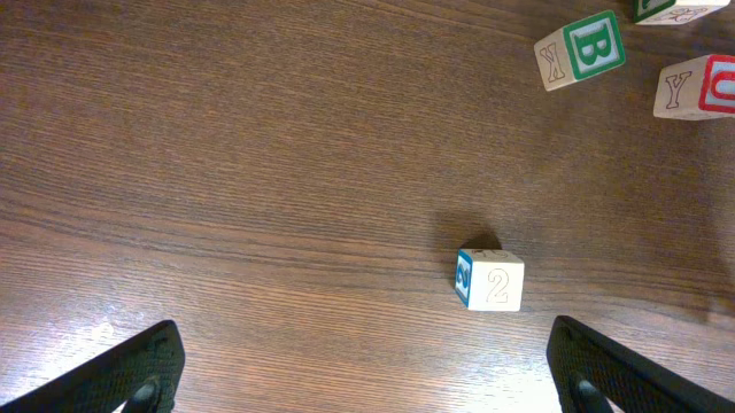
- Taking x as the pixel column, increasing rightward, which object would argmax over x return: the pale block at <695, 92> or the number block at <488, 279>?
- the pale block
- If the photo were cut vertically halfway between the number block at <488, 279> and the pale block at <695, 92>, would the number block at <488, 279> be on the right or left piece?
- left
